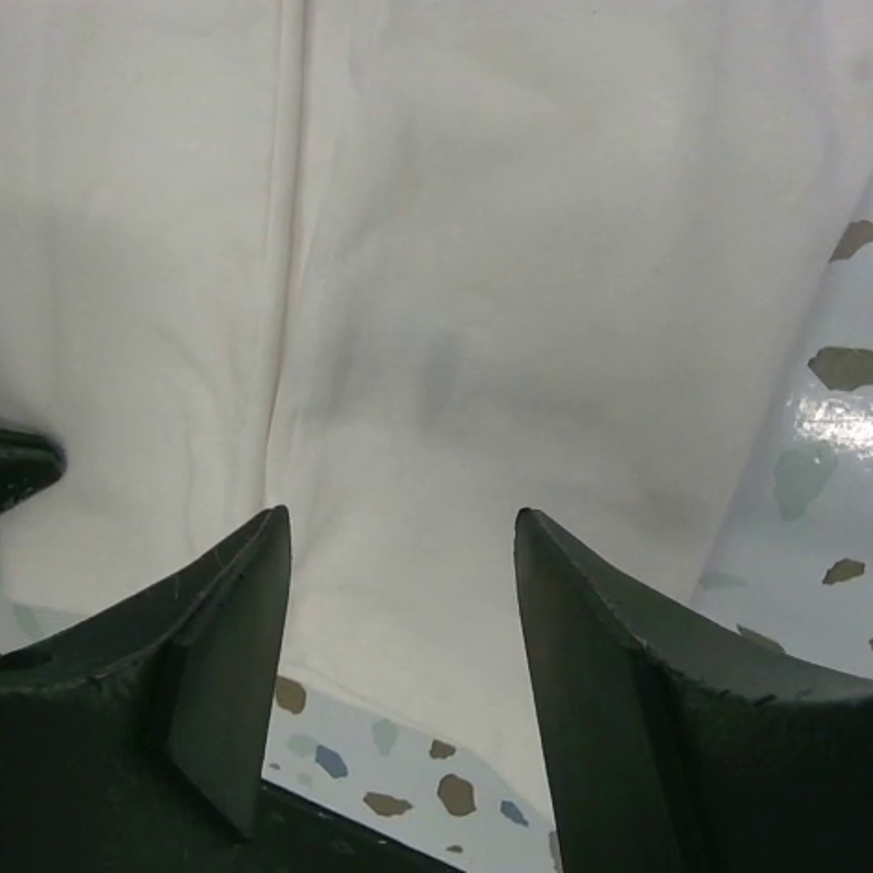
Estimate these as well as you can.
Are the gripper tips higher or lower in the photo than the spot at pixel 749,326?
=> lower
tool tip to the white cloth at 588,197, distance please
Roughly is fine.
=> ~9 centimeters
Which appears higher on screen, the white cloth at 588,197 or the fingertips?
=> the white cloth at 588,197
